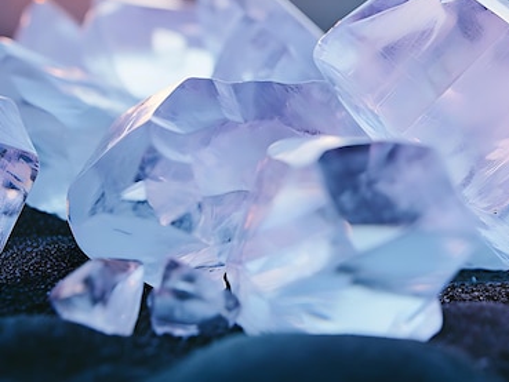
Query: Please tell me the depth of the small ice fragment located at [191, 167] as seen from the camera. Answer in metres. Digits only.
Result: 0.36
